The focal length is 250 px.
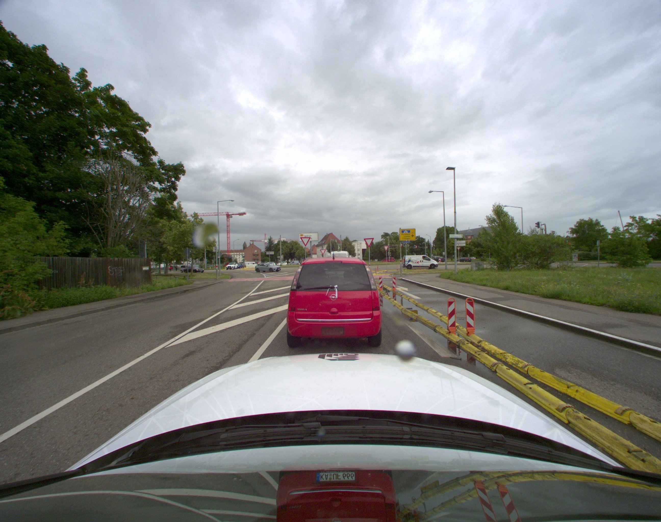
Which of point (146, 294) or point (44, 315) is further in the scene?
point (146, 294)

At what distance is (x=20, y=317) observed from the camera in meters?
7.89

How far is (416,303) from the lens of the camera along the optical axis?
8.40 m

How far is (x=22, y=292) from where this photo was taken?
26.8 feet

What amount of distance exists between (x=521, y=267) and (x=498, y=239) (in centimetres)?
301

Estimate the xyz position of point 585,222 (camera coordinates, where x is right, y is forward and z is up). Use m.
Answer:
(69.84, 68.86, 10.20)

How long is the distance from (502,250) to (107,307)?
1034 inches

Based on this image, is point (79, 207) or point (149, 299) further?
point (79, 207)

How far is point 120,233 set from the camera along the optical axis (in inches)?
589

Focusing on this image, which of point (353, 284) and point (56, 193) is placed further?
point (56, 193)

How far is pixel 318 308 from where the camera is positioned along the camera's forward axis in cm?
401

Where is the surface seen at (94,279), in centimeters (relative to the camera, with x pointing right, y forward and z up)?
(-1182, 1213, -97)

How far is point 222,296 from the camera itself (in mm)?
12236

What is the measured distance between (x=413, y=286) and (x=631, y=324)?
9309 millimetres

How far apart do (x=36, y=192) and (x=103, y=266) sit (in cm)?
575

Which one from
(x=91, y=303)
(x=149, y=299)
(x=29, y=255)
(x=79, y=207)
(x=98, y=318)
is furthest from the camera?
(x=79, y=207)

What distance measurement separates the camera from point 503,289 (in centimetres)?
1074

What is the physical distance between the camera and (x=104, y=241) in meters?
17.6

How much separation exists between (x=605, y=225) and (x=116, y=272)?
104264 mm

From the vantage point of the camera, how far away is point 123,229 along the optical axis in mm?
15471

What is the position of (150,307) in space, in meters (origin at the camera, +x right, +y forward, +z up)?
(-7.21, 9.66, -1.85)

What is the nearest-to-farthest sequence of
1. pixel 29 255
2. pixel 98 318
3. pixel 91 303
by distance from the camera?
1. pixel 98 318
2. pixel 29 255
3. pixel 91 303

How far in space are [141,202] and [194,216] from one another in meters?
19.9
